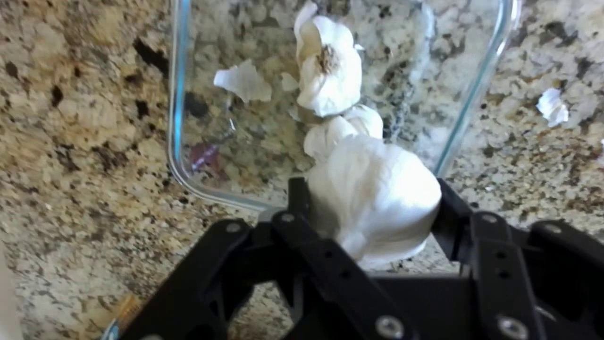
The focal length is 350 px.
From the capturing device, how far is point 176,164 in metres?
0.287

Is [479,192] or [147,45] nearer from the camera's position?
[147,45]

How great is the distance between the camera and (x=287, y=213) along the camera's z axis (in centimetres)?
12.6

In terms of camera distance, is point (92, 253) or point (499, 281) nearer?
point (499, 281)

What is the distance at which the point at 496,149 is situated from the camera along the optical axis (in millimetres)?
254

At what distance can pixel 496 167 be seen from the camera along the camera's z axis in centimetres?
26.0

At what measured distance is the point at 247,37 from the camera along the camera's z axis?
0.236 metres

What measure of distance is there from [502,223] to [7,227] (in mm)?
420

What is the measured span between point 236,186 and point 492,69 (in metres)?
0.207

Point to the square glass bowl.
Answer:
(177, 114)

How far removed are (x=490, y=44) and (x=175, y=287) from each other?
232 millimetres

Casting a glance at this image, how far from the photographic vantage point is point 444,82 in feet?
0.777

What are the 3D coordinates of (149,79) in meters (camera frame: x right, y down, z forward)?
(-0.115, -0.068, 0.257)

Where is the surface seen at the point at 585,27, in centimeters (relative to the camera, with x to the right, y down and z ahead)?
(17.4, -8.9, 21.4)

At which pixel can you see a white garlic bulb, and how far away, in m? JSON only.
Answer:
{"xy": [378, 215], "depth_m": 0.133}

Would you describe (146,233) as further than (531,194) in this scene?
Yes

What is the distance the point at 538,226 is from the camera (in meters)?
0.119

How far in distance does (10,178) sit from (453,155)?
14.92 inches

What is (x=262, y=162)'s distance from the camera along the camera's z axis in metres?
0.277
